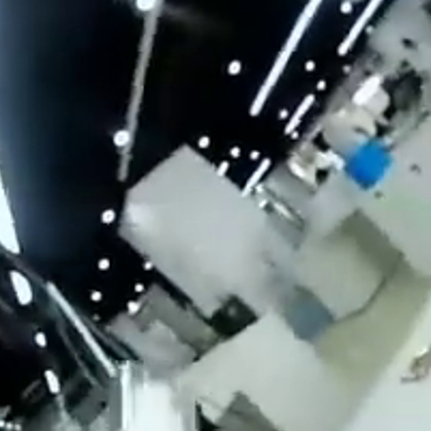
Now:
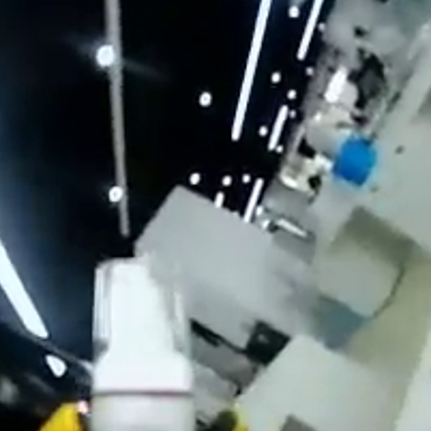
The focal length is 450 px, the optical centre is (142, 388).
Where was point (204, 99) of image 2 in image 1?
[233, 68]
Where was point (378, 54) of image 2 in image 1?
[419, 70]
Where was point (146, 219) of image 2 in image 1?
[146, 170]
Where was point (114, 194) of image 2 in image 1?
[120, 138]
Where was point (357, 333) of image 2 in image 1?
[326, 329]
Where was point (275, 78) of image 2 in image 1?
[309, 66]
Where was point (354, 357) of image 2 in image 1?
[319, 351]
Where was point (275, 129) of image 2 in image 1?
[296, 115]
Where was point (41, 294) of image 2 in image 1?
[23, 216]
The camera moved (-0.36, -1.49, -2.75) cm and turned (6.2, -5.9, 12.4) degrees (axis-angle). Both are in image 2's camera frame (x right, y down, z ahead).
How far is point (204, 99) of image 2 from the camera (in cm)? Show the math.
Same point in image 1: (233, 68)
Lens distortion: too large to triangulate
Estimated depth ≈ 420.5 cm
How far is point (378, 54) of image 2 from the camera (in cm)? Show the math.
Same point in image 1: (419, 70)
Lens distortion: too large to triangulate
Estimated depth ≈ 353.9 cm
